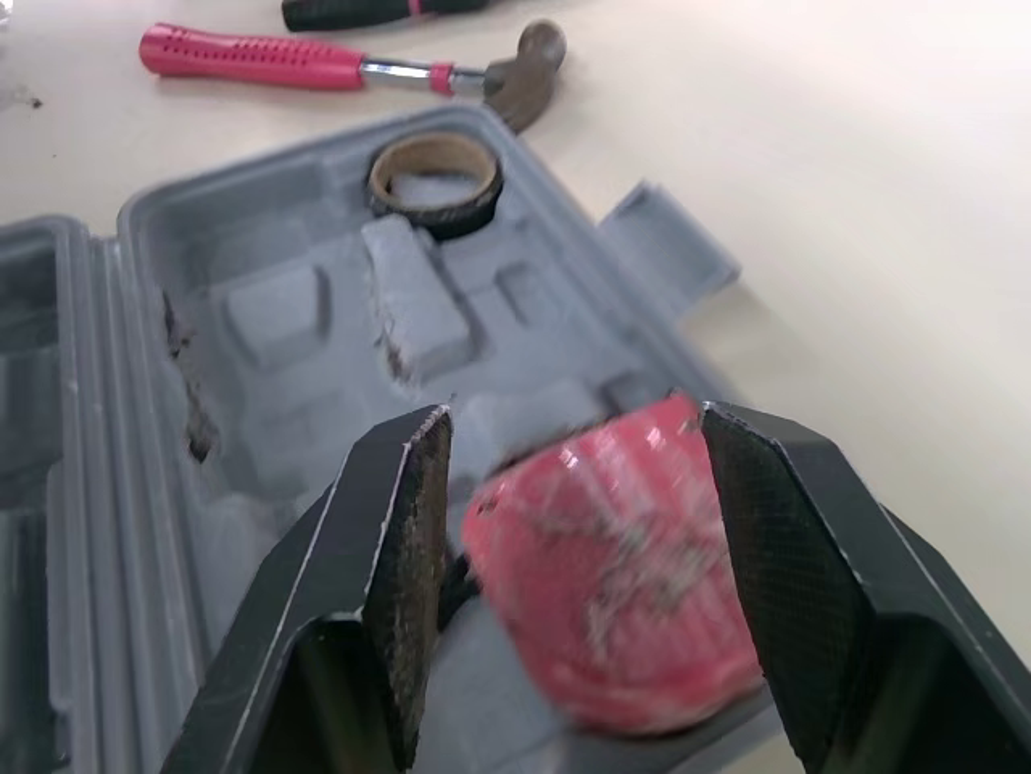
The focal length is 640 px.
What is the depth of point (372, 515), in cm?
6.6
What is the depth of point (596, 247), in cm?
17.3
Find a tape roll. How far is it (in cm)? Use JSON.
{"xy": [435, 152], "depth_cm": 20.7}
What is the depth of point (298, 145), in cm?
20.2
